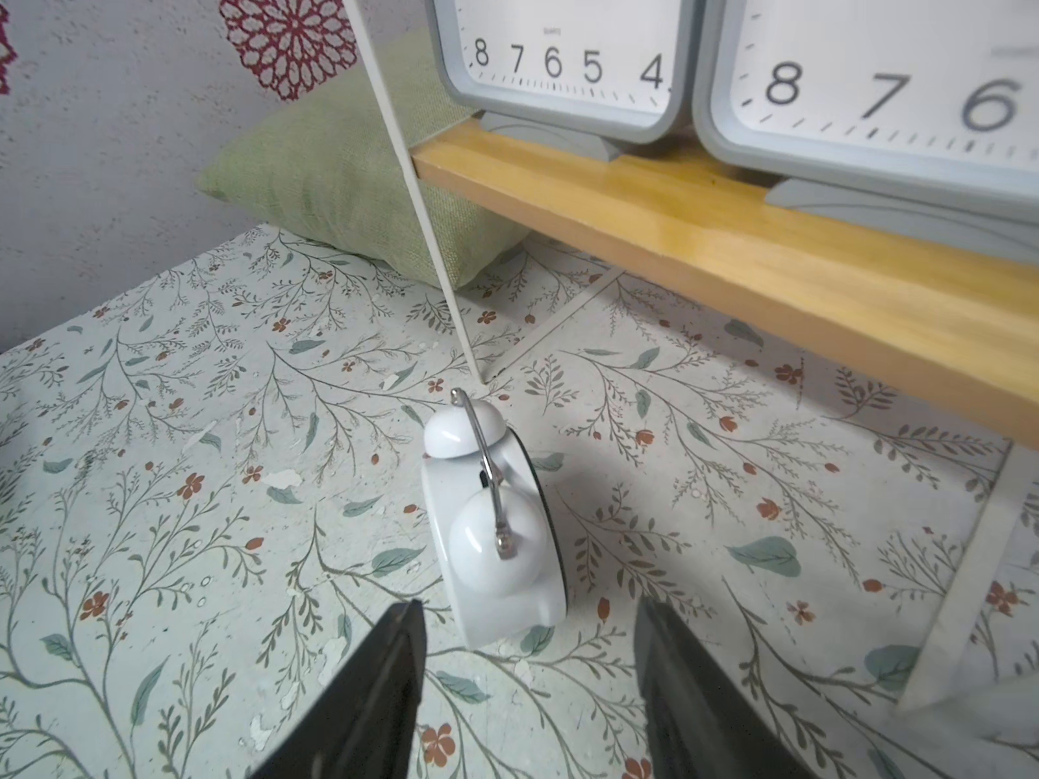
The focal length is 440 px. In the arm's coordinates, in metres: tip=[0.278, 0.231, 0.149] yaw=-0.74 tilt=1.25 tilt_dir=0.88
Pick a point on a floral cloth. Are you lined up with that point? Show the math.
Floral cloth: pixel (202, 533)
Going straight down, the gripper lands at: (578, 740)
Offset right in the picture ≈ -0.239 m
Offset up in the picture ≈ 0.104 m
Picture right, in the arm's axes = (cos(yaw), sin(yaw)) = (cos(-0.74), sin(-0.74)) = (0.738, -0.674)
Picture up, in the arm's axes = (-sin(yaw), cos(yaw)) = (0.674, 0.738)
Move = offset right · picture right + offset up · picture up = -0.239 · (0.738, -0.674) + 0.104 · (0.674, 0.738) = (-0.106, 0.238) m
New position = tip + move = (0.278, 0.231) + (-0.106, 0.238) = (0.172, 0.469) m
Length of the move = √((-0.106)² + 0.238²) = 0.261 m
Lined up (within 0.02 m)? 0.261 ≥ 0.02, so no
